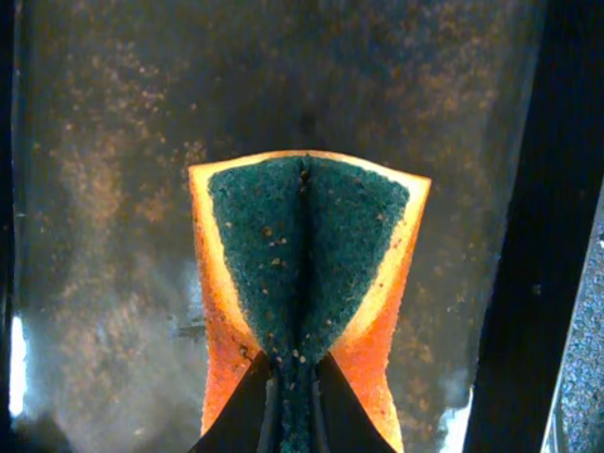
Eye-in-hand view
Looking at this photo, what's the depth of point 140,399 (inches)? approximately 6.1 in
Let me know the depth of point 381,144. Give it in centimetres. approximately 14.3 cm
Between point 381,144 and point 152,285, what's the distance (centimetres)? approximately 9.7 cm
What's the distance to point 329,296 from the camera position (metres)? approximately 0.086 m
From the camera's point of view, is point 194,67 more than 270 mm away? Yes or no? no
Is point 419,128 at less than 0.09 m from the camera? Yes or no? no
